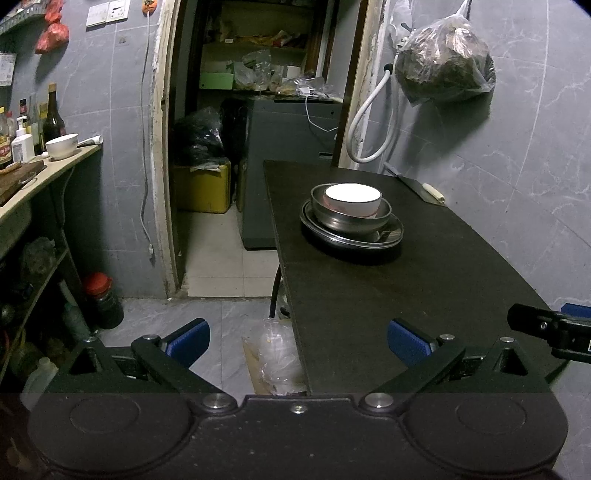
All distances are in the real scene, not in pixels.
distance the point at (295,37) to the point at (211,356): 7.1 feet
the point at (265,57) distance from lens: 5.6 feet
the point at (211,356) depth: 3.4 feet
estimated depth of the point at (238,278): 4.7 feet
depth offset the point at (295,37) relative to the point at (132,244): 1.9 feet
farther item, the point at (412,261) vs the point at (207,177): The point at (207,177)
